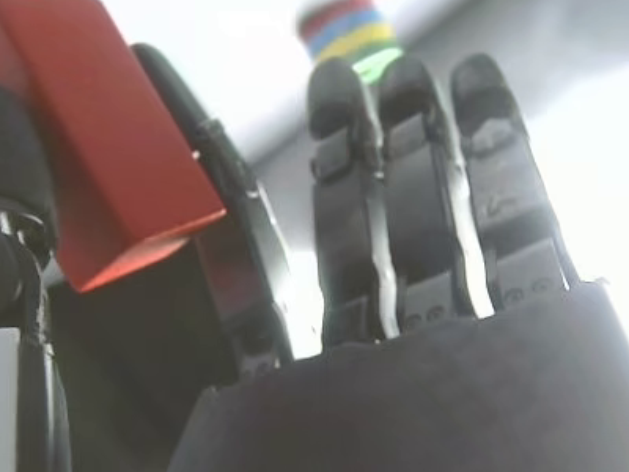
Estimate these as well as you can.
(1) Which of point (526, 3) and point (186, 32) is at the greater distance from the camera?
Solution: point (526, 3)
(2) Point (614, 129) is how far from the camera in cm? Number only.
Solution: 31.4
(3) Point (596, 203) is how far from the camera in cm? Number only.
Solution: 33.5
